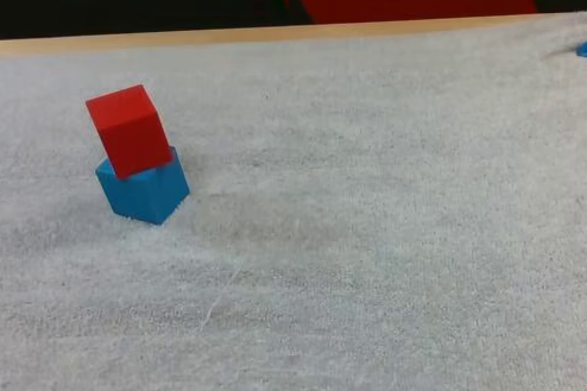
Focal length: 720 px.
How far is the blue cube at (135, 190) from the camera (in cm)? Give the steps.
Physical span ≈ 5.4 cm
Endpoints: (107, 196), (185, 182)
Span in pixels = √((185 - 107)² + (196 - 182)²) = 79 px
Distance = focal length · physical span / span in pixels = 720 · 5.4 / 79 = 49.2 cm
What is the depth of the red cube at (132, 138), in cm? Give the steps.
Physical span ≈ 5.4 cm
Endpoints: (115, 92), (144, 169)
Span in pixels = √((144 - 115)² + (169 - 92)²) = 82 px
Distance = focal length · physical span / span in pixels = 720 · 5.4 / 82 = 47.4 cm
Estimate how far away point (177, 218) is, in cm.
51.8
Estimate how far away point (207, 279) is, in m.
0.472
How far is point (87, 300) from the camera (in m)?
0.467
